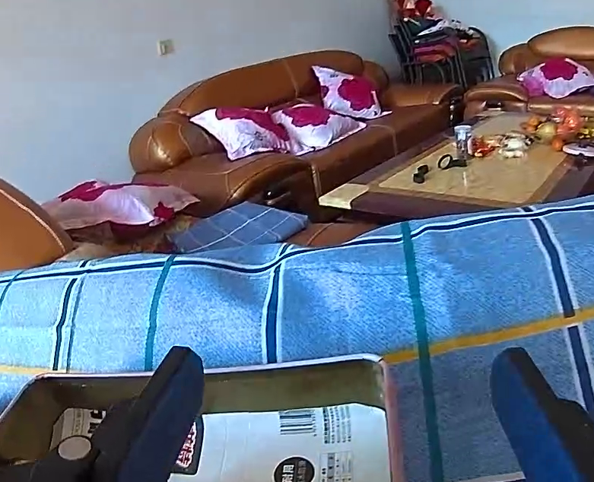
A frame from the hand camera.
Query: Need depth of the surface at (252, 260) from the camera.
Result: 30 centimetres
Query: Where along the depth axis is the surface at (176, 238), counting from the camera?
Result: 139 centimetres
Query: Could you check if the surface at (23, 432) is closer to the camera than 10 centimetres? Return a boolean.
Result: false
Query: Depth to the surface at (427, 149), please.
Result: 180 centimetres
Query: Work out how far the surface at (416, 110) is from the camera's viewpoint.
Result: 295 centimetres
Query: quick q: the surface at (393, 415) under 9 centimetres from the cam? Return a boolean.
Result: false
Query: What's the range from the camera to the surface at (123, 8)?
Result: 230 centimetres
